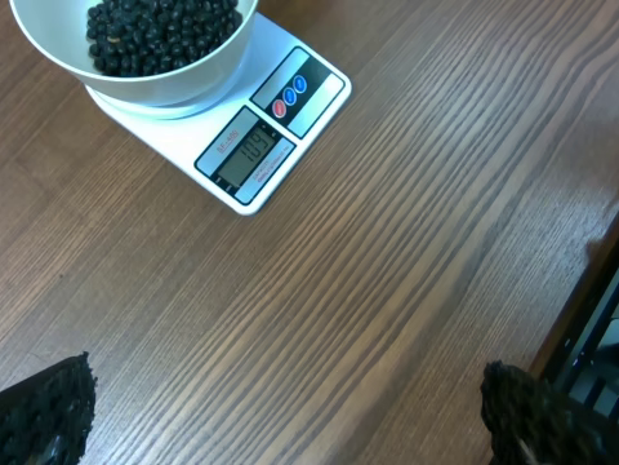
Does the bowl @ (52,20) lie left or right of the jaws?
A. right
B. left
B

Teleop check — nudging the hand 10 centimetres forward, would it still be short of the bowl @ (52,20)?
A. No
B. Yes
B

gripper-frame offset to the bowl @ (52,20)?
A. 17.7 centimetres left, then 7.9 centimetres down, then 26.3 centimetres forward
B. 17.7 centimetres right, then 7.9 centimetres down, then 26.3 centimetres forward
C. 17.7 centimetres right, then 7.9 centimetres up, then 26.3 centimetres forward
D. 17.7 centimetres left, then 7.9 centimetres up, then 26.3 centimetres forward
D

